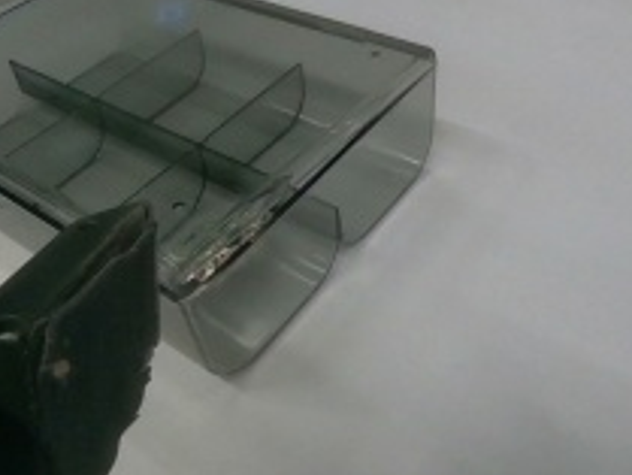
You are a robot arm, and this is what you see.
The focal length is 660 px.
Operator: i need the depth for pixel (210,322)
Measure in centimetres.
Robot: 17.3 centimetres
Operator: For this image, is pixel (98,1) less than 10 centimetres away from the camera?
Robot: No
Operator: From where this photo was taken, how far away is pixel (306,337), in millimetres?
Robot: 203 millimetres
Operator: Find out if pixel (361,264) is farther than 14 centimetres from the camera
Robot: Yes
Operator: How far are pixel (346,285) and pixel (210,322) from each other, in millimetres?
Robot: 57 millimetres
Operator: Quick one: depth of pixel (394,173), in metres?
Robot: 0.229 metres
